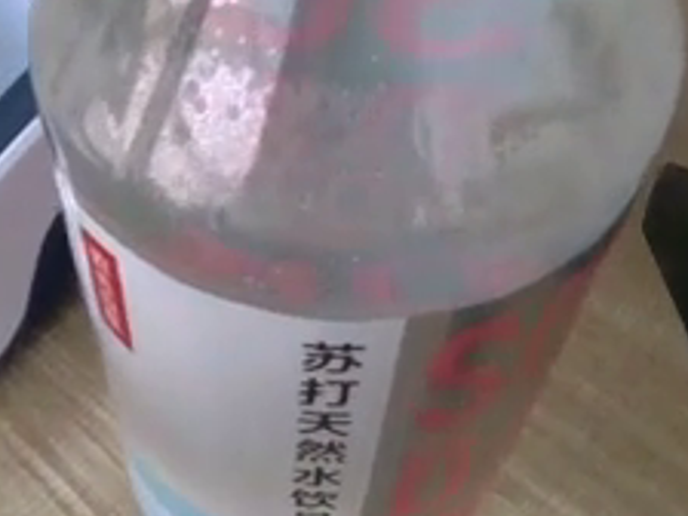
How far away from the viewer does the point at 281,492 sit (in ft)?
0.346

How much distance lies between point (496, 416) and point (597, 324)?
15.1 cm

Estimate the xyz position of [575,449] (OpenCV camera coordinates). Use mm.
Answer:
(50, 42, 230)

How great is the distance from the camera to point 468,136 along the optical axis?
0.073 meters

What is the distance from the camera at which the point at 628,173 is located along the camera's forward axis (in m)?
0.083

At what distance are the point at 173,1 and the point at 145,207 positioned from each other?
16 millimetres

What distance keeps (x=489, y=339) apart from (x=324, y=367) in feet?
0.046

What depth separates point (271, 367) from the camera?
8.5 cm

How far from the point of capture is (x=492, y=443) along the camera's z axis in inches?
4.31

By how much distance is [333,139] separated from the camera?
7.2 cm

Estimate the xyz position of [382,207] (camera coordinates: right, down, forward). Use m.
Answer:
(0.003, -0.004, 0.074)

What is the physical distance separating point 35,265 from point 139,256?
0.152 m

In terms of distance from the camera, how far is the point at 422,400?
0.091m

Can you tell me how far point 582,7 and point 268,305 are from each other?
0.102ft

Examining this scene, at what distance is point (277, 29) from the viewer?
68 millimetres

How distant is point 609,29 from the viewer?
75 millimetres

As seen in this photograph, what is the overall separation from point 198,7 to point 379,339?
3.0 cm

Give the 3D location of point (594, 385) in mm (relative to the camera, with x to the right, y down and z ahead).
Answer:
(55, 29, 239)
